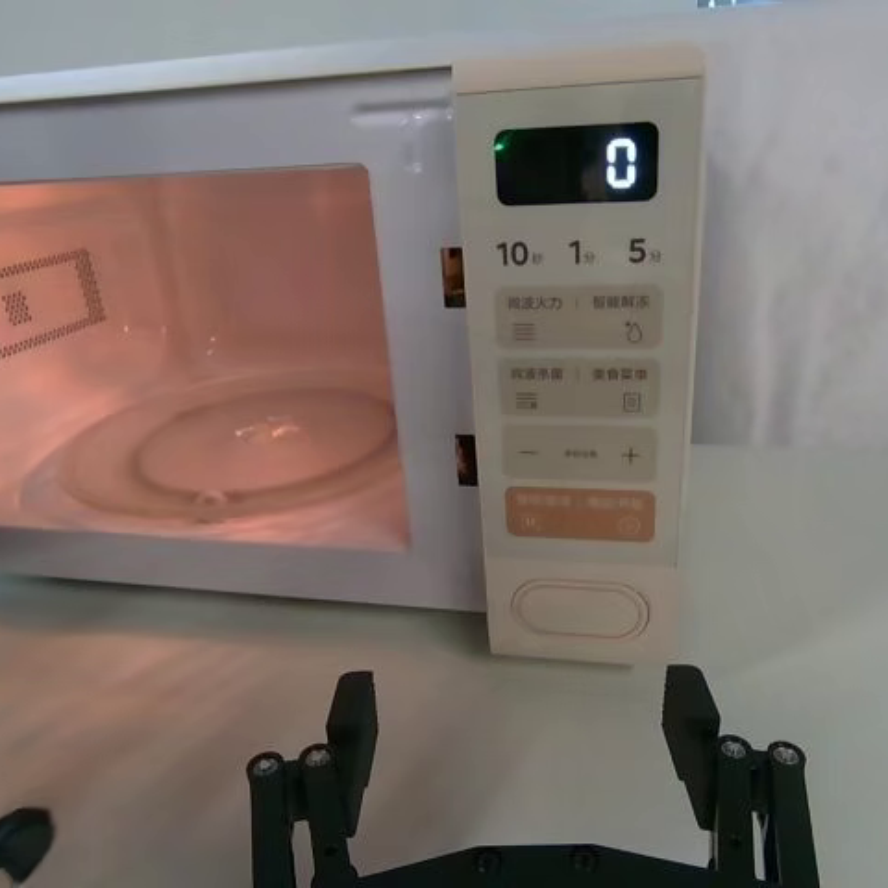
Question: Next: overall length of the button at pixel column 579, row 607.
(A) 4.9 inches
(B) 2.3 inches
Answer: B

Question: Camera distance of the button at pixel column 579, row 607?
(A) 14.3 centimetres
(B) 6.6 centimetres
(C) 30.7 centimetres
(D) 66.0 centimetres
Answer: C

